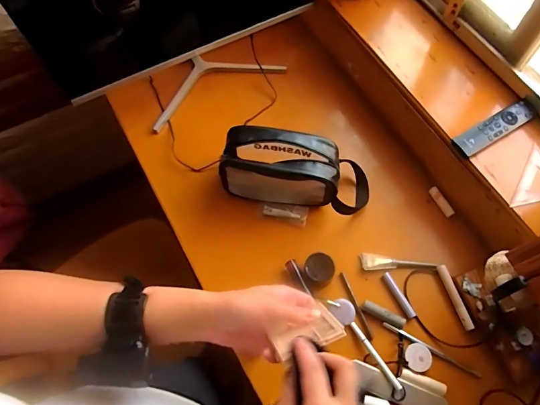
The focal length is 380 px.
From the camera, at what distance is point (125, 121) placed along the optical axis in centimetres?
81.2

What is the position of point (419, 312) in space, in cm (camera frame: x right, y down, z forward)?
(26.0, 19.0, 64.3)

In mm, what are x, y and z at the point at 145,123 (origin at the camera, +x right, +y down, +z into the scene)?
(-255, -165, 820)

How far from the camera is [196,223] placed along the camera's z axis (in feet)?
2.382

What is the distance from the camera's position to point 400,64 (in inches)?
28.23

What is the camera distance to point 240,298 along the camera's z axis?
0.410m

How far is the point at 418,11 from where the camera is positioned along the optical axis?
788mm

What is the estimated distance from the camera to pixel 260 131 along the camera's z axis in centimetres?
66.9

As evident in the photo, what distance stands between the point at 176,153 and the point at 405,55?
1.619ft

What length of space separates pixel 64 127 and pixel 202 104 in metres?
0.586

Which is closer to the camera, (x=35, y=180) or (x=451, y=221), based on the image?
(x=451, y=221)

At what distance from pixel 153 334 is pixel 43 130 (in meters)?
1.018

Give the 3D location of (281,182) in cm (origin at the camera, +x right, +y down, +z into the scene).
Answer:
(2.1, -3.4, 66.7)

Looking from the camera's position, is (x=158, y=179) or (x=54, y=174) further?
(x=54, y=174)

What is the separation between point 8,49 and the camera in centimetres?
96.5

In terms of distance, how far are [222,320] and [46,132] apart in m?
1.055

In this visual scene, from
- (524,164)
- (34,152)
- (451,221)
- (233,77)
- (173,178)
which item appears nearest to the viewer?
(524,164)

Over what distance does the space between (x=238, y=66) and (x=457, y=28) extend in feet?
1.550

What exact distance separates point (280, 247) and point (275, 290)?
26.3 centimetres

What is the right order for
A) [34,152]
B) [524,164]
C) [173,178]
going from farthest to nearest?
1. [34,152]
2. [173,178]
3. [524,164]

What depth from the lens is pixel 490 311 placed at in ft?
1.995

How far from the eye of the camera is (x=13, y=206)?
104.9cm

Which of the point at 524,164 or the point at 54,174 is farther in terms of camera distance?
the point at 54,174
